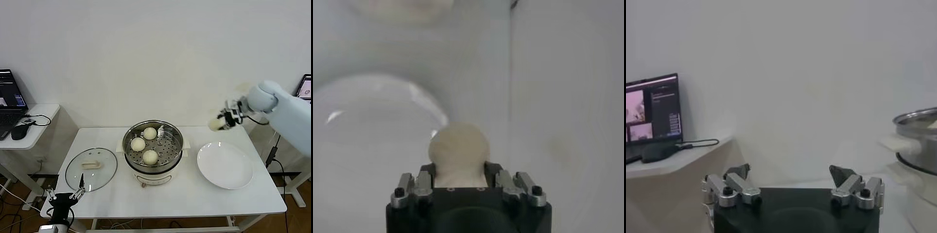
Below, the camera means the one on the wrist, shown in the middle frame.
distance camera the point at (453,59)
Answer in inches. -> 18.6
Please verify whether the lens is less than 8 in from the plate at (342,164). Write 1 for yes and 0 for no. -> 0
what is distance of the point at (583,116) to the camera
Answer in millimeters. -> 402
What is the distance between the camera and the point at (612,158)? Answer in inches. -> 14.2
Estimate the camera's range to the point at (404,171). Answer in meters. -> 0.408
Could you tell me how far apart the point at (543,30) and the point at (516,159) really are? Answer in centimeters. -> 31.1
